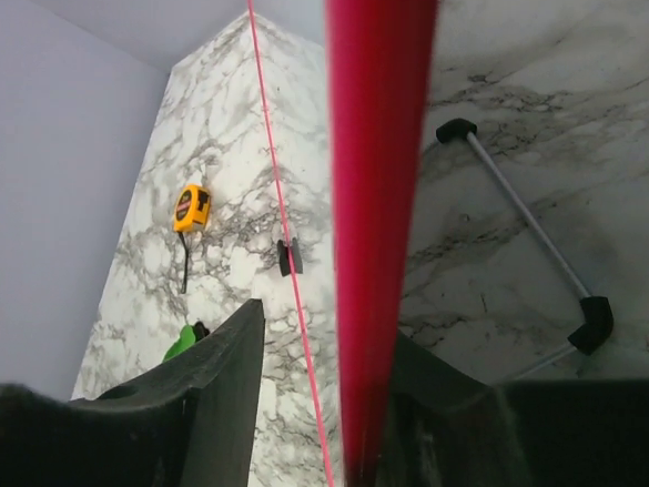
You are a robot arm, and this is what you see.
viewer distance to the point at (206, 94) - 639 mm.
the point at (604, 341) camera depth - 183 mm.
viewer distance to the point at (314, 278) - 339 mm.
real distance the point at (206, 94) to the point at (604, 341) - 599 mm.
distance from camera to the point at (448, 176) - 270 mm.
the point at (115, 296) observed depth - 702 mm.
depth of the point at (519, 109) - 245 mm.
